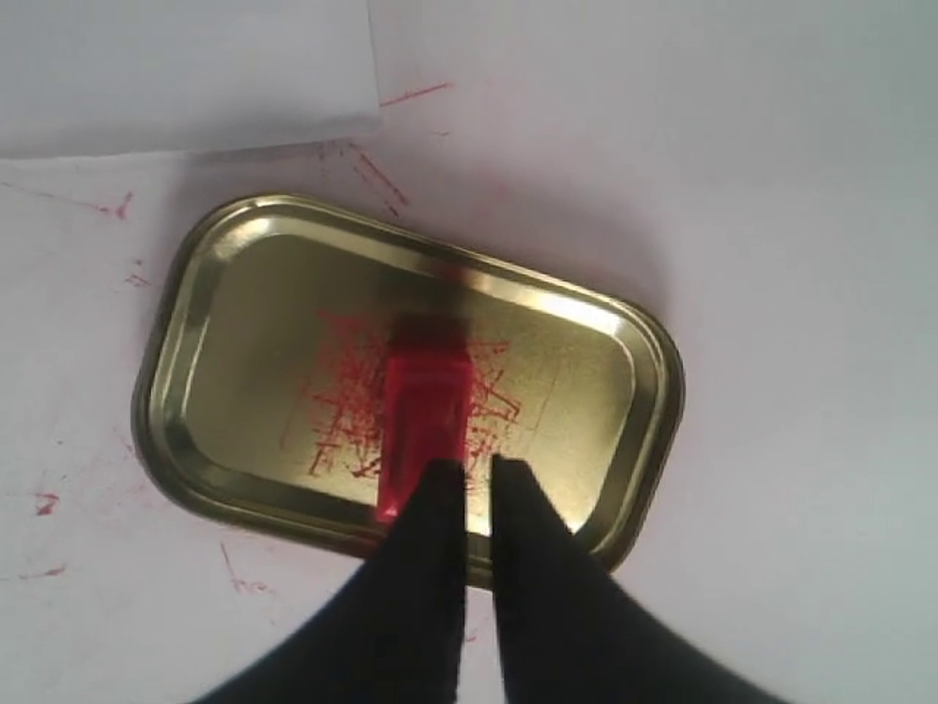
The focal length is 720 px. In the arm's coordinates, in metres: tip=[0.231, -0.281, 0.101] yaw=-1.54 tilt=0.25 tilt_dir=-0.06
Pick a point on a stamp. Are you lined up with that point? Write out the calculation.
Stamp: pixel (427, 387)
Going straight down, the gripper lands at: (468, 429)
Gap right in the image ≈ -0.010 m
Gap up in the image ≈ 0.010 m
Image right, in the arm's axes = (cos(yaw), sin(yaw)) = (cos(-1.54), sin(-1.54)) = (0.031, -1.000)
Image up, in the arm's axes = (-sin(yaw), cos(yaw)) = (1.000, 0.031)
Move = gap right · image right + gap up · image up = -0.010 · (0.031, -1.000) + 0.010 · (1.000, 0.031) = (0.010, 0.010) m
Target = tip + move = (0.231, -0.281) + (0.010, 0.010) = (0.241, -0.271) m
Distance to move = √(0.010² + 0.010²) = 0.014 m
Lined up (within 0.02 m)? 0.014 < 0.02, so yes
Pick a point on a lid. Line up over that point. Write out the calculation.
Lid: pixel (166, 368)
Going straight down, the gripper lands at: (468, 429)
Gap right in the image ≈ -0.074 m
Gap up in the image ≈ 0.013 m
Image right, in the arm's axes = (cos(yaw), sin(yaw)) = (cos(-1.54), sin(-1.54)) = (0.031, -1.000)
Image up, in the arm's axes = (-sin(yaw), cos(yaw)) = (1.000, 0.031)
Move = gap right · image right + gap up · image up = -0.074 · (0.031, -1.000) + 0.013 · (1.000, 0.031) = (0.011, 0.074) m
Target = tip + move = (0.231, -0.281) + (0.011, 0.074) = (0.242, -0.207) m
Distance to move = √(0.011² + 0.074²) = 0.075 m
Lined up before moving (within 0.02 m)? 0.075 ≥ 0.02, so no
